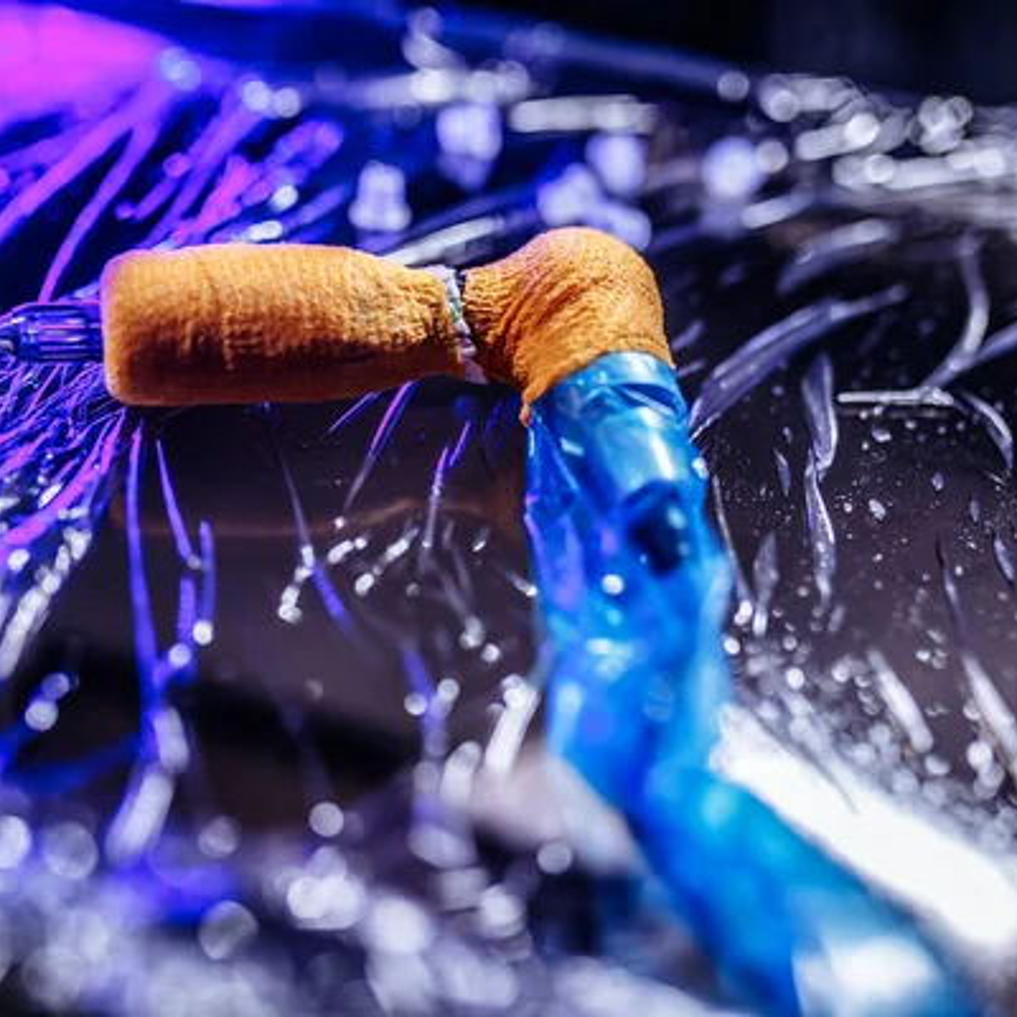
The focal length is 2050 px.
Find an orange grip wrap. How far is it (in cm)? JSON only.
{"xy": [367, 321], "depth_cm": 40.3}
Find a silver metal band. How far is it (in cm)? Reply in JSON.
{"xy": [458, 319], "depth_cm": 41.6}
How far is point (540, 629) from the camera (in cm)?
36.6
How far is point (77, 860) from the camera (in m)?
0.328
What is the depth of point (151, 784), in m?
0.339
